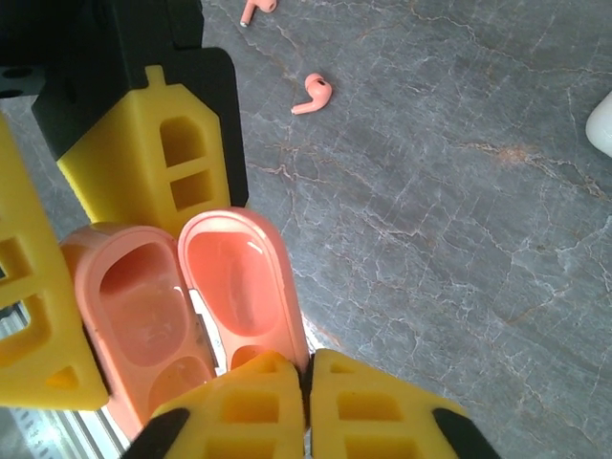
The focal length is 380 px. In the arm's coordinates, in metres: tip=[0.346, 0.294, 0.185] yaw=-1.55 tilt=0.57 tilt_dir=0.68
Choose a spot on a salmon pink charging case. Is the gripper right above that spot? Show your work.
Salmon pink charging case: pixel (135, 276)
Spot straight below the gripper: (401, 276)
Offset right in the picture ≈ -0.025 m
Offset up in the picture ≈ 0.026 m
Picture right, in the arm's axes = (cos(yaw), sin(yaw)) = (cos(-1.55), sin(-1.55)) = (0.021, -1.000)
Picture up, in the arm's axes = (-sin(yaw), cos(yaw)) = (1.000, 0.021)
Move = offset right × picture right + offset up × picture up = -0.025 × (0.021, -1.000) + 0.026 × (1.000, 0.021) = (0.025, 0.026) m
Goal = tip + move = (0.346, 0.294) + (0.025, 0.026) = (0.371, 0.320) m
Distance to move = √(0.025² + 0.026²) = 0.036 m
Lined up (within 0.02 m)? 0.036 ≥ 0.02, so no
